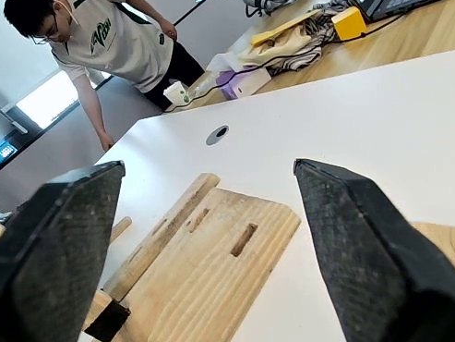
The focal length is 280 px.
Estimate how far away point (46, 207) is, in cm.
6.4
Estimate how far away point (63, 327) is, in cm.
6.5
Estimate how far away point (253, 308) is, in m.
0.24
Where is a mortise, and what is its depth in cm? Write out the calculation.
Pixel: (251, 228)
Edge pixels: (233, 256), (254, 225)
Size in pixels = sqrt((254 - 233)^2 + (256 - 225)^2) = 37 px
Real size: about 3.4 cm
Distance from the camera = focal length * real size / size in pixels = 280 * 3.4 / 37 = 25.7 cm
